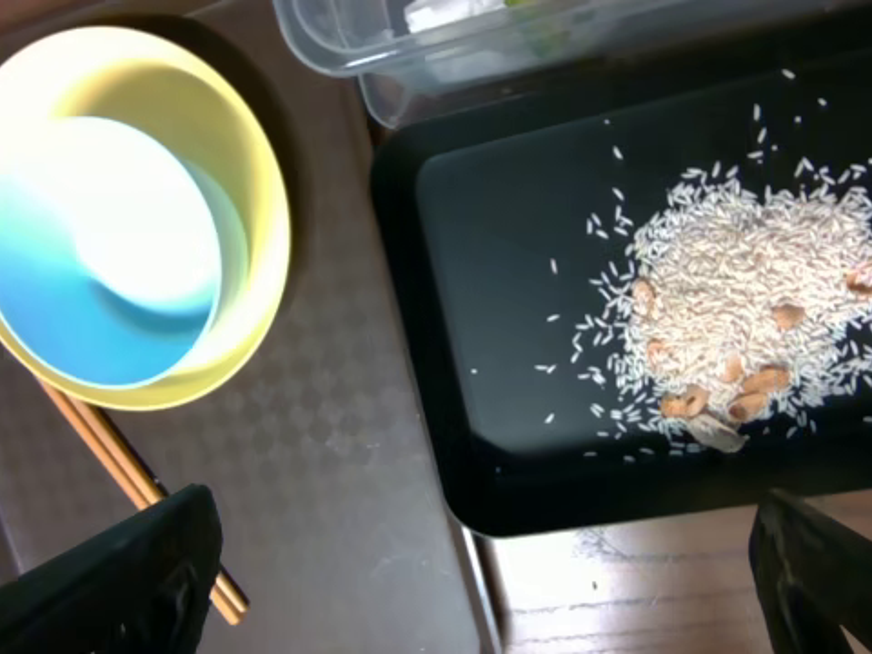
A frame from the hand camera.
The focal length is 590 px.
fingertips to the black tray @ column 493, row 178, forward component along the approach axis only? Report lengths in cm. Roughly is fine. Spell it out. Twenty-one centimetres
Gripper needs to face the black tray. What's the shift across and up/down? Report lengths in cm. Roughly is fine. Spell it out. One centimetre to the right, two centimetres up
